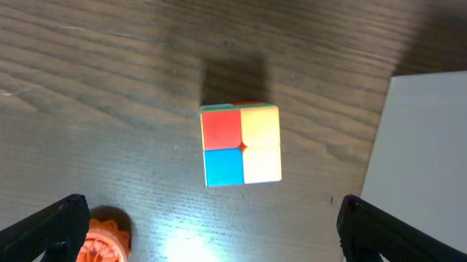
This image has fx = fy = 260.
> how much up/down does the arm need to go, in the gripper frame, to face the orange round toy straight on
Options: 10 cm up | 10 cm down
10 cm down
> In order to align with the colour cube, should the arm translate left or right?
Options: left | right
right
> Does the end effector need a leftward or rightward shift to align with the orange round toy?
Options: right | left
left
